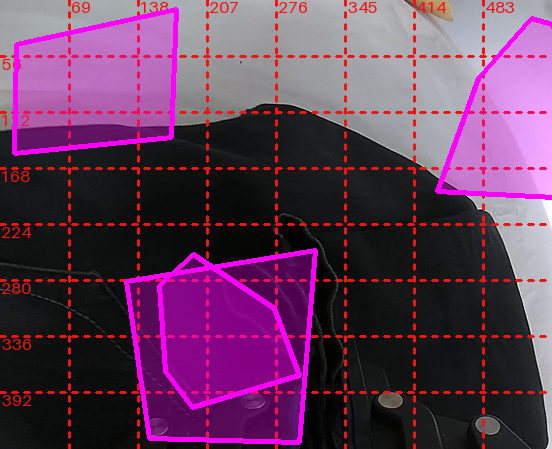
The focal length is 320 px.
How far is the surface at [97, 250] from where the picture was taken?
It's roughly 11.2 cm from the lens.
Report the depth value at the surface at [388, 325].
15.9 cm or so.
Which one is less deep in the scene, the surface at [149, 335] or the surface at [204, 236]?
The surface at [149, 335] is closer.
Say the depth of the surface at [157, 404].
9.5 cm.
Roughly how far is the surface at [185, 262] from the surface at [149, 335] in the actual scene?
3.2 cm
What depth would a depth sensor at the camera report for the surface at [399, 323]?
Around 16.3 cm.
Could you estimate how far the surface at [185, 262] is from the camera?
The depth is 12.4 cm.
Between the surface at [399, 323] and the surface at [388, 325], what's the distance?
~0.8 cm
